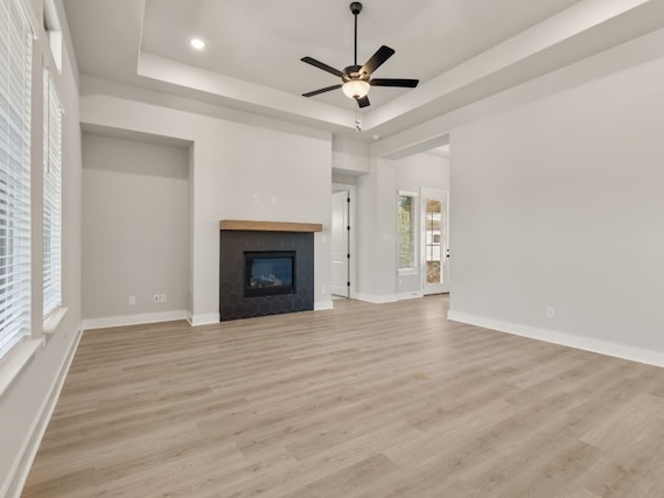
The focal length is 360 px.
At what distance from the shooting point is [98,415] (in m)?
2.36

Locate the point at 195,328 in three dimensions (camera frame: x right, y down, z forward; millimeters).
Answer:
(-1796, 1045, 4781)

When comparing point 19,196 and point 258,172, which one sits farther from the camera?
point 258,172

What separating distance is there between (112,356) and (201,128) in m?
3.14

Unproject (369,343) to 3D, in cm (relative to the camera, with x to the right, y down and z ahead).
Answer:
(42, 105, 400)

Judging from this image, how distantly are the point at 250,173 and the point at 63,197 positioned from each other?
266 centimetres

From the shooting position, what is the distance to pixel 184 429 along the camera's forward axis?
2.16 meters

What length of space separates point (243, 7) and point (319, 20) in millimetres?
750

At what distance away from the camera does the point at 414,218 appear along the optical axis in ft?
25.0

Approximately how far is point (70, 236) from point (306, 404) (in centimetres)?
285

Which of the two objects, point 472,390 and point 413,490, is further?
point 472,390

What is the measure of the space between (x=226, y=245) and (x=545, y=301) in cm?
421

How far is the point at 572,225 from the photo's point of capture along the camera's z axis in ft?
12.8

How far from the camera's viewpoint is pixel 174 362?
3.40 m

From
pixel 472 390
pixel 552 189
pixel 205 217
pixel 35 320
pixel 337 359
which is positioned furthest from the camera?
pixel 205 217

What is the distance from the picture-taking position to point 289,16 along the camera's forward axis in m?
3.65

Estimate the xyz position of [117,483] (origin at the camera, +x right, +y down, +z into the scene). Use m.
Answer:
(-0.99, 1.08, 1.69)

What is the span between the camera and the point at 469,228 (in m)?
5.08

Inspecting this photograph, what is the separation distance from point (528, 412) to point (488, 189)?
10.5 ft

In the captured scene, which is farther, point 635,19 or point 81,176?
point 81,176

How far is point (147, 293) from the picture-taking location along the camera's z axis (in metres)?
5.13

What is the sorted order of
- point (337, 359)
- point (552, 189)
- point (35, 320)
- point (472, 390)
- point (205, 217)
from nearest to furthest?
point (35, 320) < point (472, 390) < point (337, 359) < point (552, 189) < point (205, 217)

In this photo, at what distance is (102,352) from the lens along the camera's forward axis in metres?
3.70
